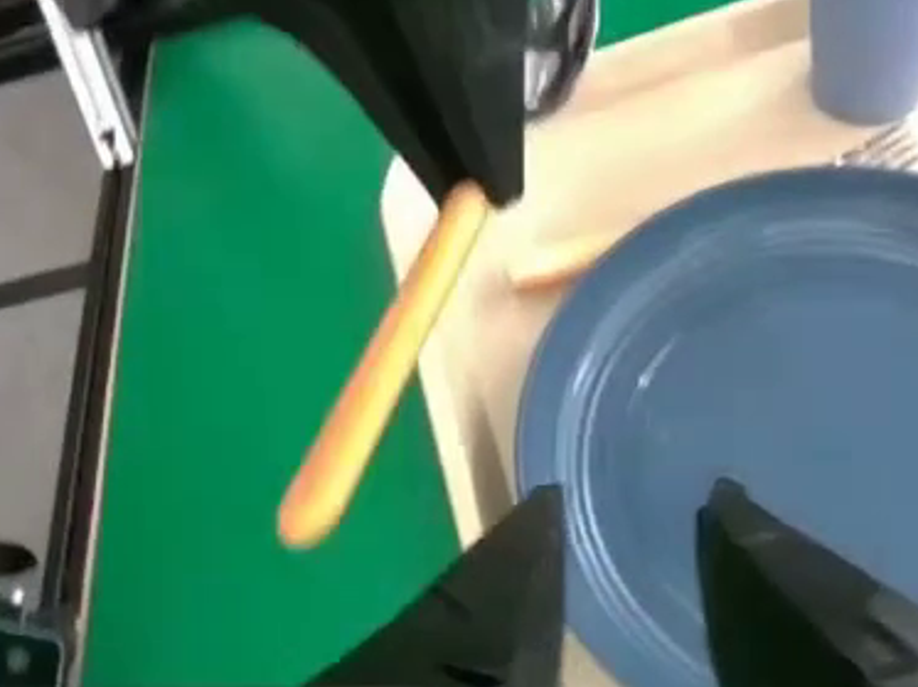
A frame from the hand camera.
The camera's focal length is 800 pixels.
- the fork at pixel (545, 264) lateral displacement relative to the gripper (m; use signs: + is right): -0.024
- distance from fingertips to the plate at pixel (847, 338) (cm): 25.5
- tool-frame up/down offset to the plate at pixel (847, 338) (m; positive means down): 0.041
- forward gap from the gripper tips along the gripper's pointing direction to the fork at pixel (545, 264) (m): 0.281
